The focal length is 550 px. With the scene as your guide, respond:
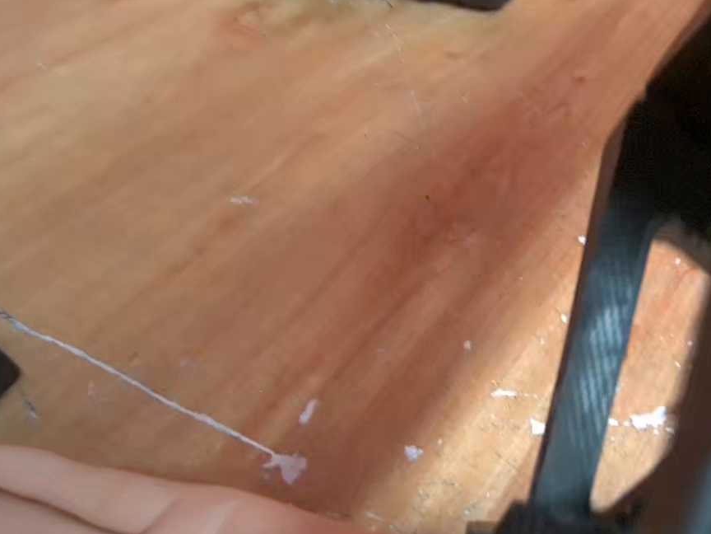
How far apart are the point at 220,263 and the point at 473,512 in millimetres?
153

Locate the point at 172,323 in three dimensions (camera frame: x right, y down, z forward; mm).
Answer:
(-69, 23, 260)

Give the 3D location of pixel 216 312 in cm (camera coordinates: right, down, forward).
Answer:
(-5.4, 1.9, 26.2)

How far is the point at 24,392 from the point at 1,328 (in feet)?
0.101

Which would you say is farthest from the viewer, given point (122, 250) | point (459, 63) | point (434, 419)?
point (459, 63)

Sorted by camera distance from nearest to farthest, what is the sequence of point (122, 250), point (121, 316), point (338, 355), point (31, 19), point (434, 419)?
point (434, 419), point (338, 355), point (121, 316), point (122, 250), point (31, 19)

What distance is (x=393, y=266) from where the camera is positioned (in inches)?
10.59

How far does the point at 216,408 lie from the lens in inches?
9.23

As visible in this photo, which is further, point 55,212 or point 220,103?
point 220,103

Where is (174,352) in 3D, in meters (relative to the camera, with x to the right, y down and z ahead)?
(-0.067, 0.033, 0.251)

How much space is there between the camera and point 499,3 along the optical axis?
395mm

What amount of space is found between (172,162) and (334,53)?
0.389ft

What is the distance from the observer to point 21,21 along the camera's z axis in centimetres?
39.4

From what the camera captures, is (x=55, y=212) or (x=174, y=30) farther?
(x=174, y=30)

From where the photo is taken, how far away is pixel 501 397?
222mm

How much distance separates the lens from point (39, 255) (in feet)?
0.940

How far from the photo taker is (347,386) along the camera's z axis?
23.3cm

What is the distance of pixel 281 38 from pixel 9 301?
0.665ft

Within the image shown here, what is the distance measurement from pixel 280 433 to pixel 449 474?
66 mm

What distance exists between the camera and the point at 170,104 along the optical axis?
1.132 ft

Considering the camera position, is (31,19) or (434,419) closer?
(434,419)

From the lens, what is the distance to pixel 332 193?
0.985ft

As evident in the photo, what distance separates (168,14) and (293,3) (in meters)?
0.072
